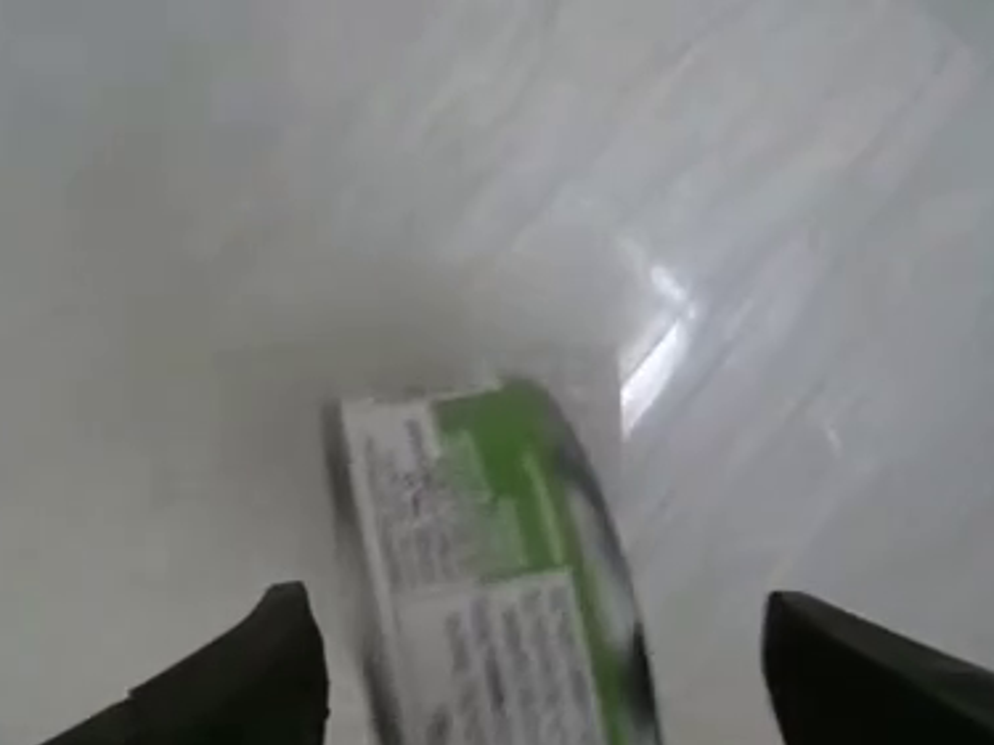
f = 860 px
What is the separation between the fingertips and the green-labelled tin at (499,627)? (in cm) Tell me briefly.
My estimate: 1.0 cm.
